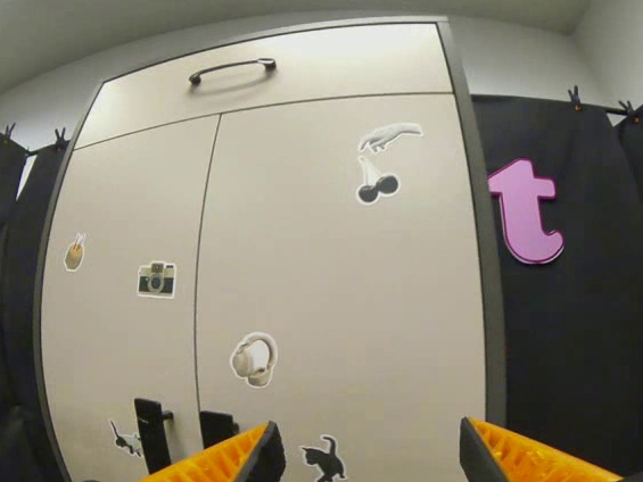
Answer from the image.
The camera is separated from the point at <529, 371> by 22.5in.
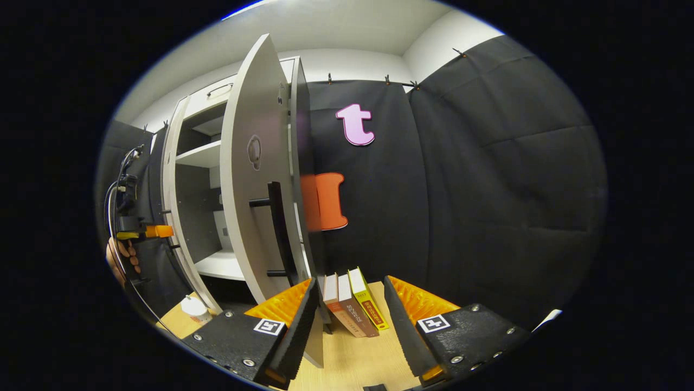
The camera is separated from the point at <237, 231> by 5.6in.
